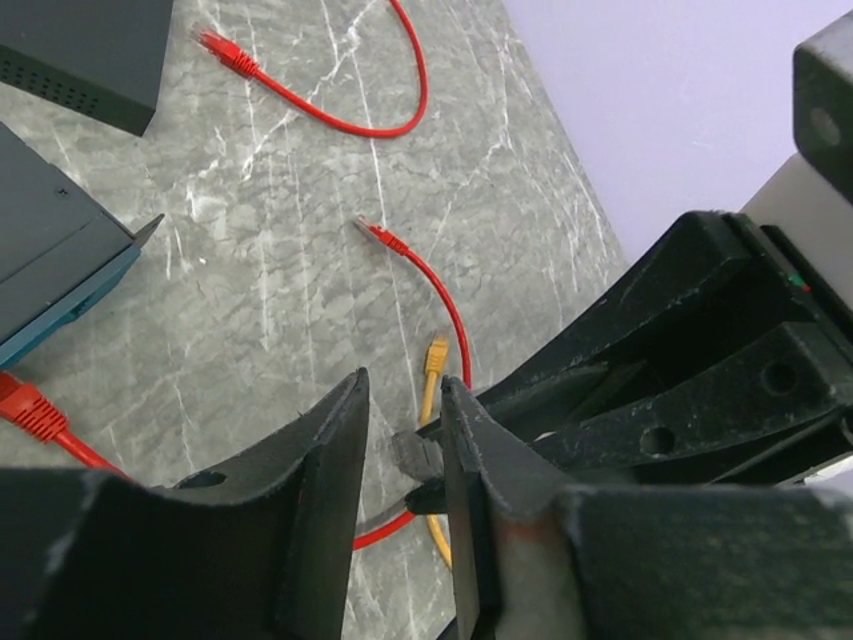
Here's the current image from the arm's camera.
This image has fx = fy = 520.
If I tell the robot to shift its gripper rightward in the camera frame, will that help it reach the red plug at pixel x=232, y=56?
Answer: no
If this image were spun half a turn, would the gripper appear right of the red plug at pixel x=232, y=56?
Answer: no
